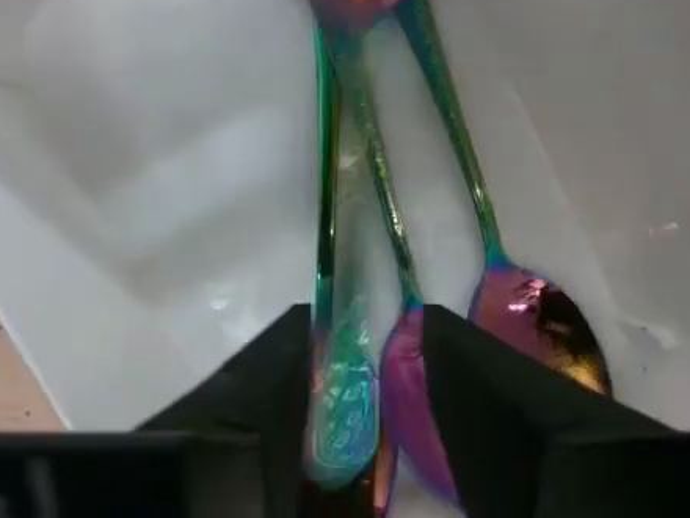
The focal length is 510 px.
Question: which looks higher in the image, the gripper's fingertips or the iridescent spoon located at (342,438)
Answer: The gripper's fingertips.

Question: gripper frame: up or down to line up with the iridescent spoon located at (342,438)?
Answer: Down.

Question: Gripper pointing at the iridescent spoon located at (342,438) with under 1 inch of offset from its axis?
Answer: No.

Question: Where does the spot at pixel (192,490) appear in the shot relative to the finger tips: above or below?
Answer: Below.

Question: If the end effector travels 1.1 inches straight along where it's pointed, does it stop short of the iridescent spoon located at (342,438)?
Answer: No.

